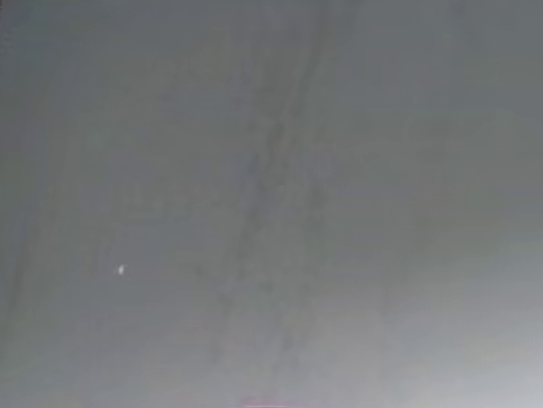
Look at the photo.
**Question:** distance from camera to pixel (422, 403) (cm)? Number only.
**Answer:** 68.3

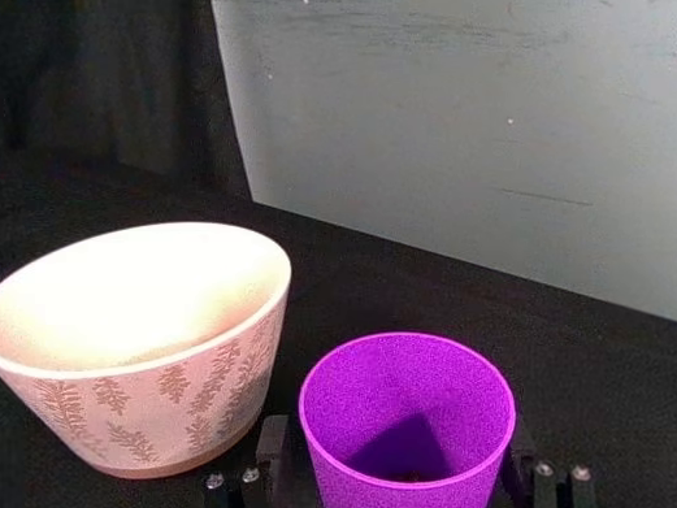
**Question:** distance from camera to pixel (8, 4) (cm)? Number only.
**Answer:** 69.7

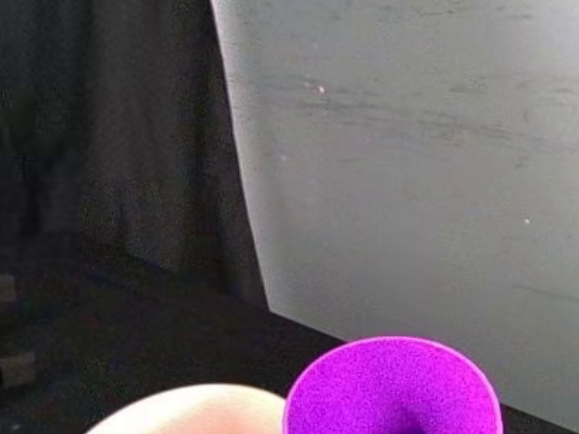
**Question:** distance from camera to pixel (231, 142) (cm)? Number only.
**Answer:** 86.4

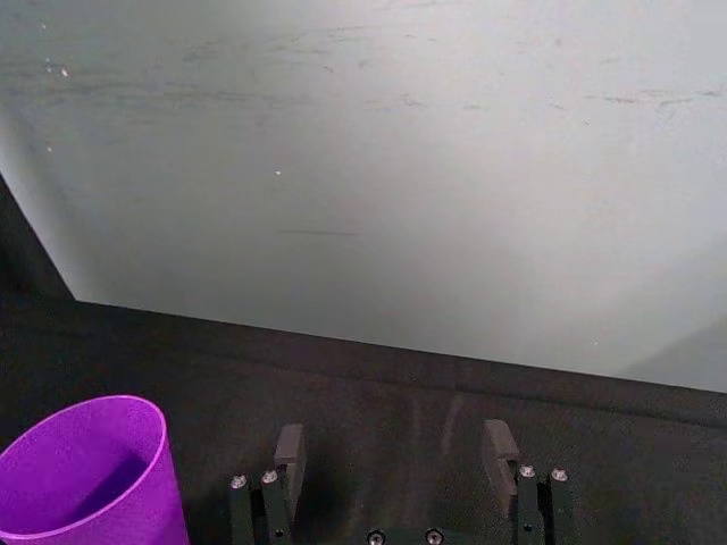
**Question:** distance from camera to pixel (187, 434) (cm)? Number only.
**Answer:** 28.7

